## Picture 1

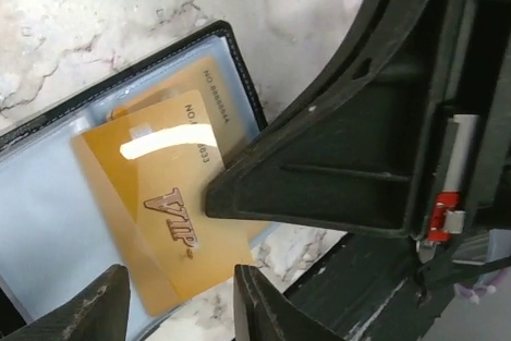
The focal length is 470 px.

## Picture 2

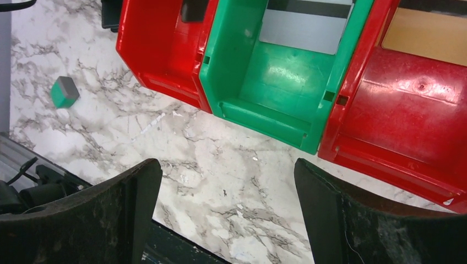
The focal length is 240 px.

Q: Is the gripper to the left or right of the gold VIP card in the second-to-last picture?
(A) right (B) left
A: A
